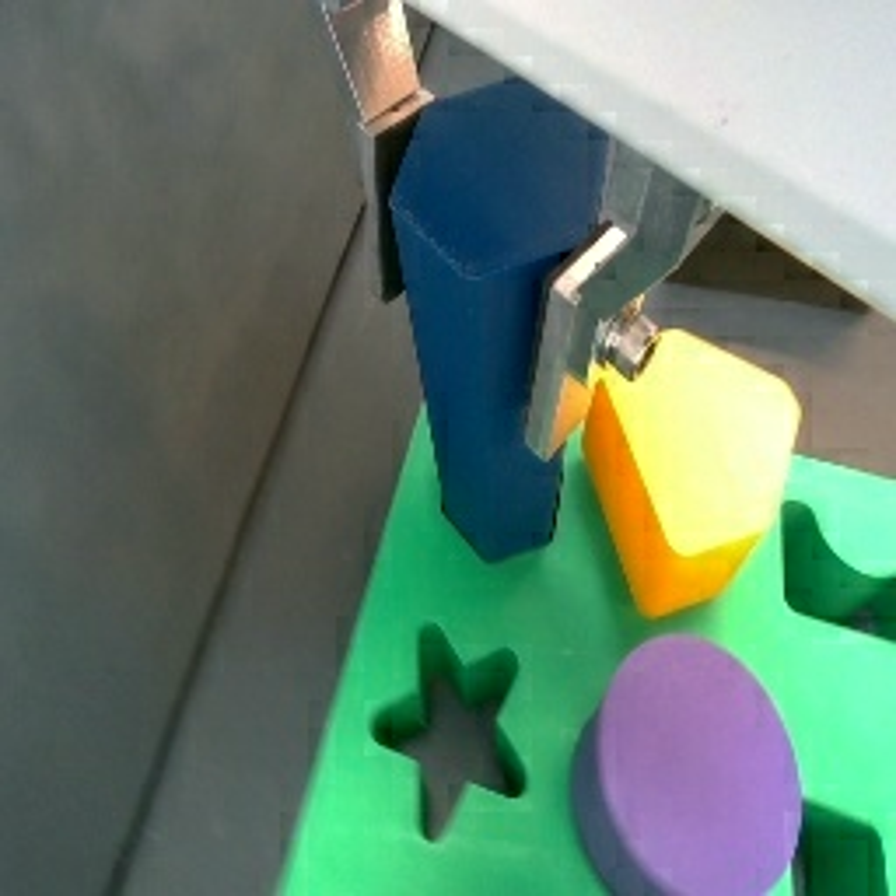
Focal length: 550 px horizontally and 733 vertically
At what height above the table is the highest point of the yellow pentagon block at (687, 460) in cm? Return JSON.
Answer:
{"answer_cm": 10.1}
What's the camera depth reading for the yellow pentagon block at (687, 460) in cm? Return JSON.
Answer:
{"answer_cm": 17.6}
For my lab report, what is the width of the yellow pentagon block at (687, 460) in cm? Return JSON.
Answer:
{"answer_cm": 6.8}
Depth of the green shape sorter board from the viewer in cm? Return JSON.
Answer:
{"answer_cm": 20.9}
